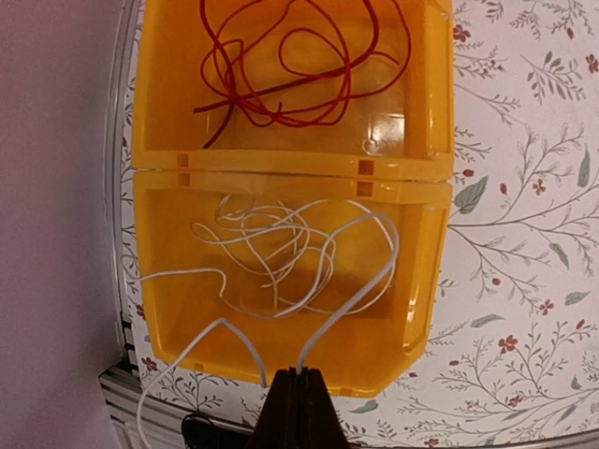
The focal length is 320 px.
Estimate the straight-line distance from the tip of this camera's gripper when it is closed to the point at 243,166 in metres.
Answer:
0.10

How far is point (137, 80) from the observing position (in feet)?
0.49

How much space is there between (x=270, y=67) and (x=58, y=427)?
421 millimetres

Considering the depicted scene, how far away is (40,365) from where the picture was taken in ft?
0.73

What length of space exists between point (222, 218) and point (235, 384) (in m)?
0.16

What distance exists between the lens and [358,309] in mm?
229

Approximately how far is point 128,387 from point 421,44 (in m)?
0.43

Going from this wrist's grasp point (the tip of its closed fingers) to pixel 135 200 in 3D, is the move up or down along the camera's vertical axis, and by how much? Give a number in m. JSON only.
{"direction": "up", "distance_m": 0.063}

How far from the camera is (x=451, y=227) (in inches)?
8.29

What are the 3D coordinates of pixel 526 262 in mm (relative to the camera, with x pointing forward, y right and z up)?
(204, 179, -33)

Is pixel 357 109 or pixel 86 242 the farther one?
pixel 86 242

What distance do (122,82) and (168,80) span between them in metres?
0.14

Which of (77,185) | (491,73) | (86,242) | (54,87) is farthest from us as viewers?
(86,242)

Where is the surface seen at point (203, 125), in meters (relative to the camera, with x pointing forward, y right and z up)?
(0.200, -0.062, 0.063)

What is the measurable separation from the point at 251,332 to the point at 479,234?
0.18 metres

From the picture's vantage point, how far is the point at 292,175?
0.473ft

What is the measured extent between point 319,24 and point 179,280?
0.20 meters

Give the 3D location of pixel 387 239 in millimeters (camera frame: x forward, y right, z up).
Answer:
(216, 63, -14)

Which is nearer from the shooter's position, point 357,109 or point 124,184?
point 357,109

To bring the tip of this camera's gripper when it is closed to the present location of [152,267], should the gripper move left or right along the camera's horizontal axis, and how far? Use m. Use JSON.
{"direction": "left", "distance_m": 0.083}

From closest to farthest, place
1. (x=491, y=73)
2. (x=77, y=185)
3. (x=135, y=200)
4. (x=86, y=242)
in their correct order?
(x=135, y=200) → (x=491, y=73) → (x=77, y=185) → (x=86, y=242)

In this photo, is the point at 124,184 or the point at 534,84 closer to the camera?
the point at 534,84

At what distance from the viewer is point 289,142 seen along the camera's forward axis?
215 mm

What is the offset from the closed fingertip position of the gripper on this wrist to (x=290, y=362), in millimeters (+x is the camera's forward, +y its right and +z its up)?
(85, -4, -34)

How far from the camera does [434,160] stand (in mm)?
158

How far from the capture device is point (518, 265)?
0.20 m

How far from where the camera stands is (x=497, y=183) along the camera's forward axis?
0.20 metres
